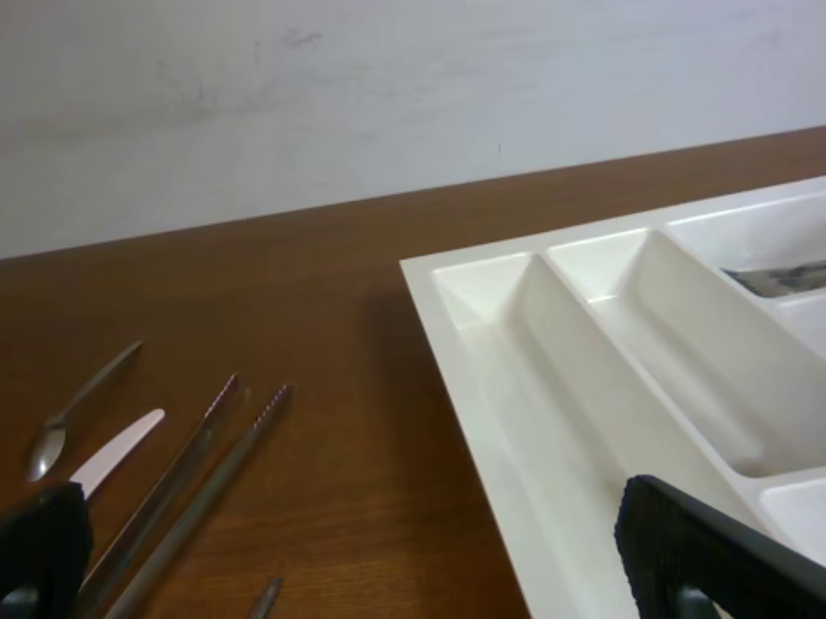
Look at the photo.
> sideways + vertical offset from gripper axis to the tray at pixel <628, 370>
It's 138 mm right and 80 mm down.
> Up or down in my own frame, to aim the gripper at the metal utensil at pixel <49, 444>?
It's down.
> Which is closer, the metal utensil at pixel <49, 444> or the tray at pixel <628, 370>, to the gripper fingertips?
That's the tray.
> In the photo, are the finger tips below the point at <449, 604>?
No.
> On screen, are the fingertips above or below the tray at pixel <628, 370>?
In the picture, the fingertips are below the tray at pixel <628, 370>.
